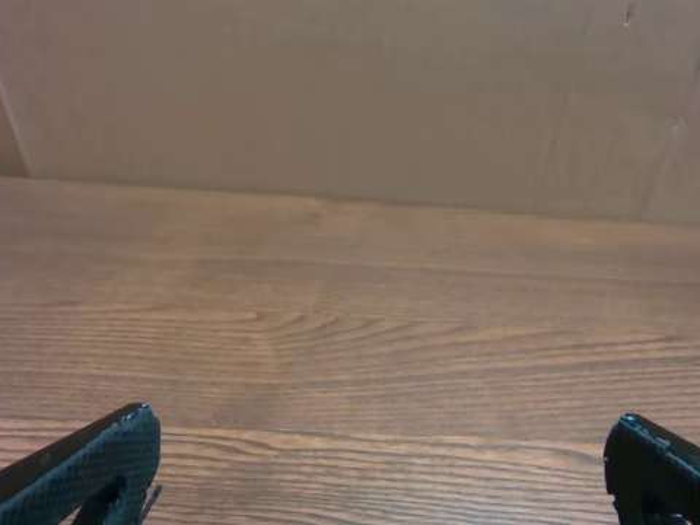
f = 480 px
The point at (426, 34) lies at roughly 51.5 centimeters from the camera.
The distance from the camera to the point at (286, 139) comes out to 58.9 centimeters.
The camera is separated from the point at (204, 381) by 33.3 centimeters.
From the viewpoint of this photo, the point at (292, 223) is 55.0 centimeters away.
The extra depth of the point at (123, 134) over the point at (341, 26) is 8.3 centimeters.
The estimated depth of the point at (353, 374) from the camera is 34.3 centimeters.
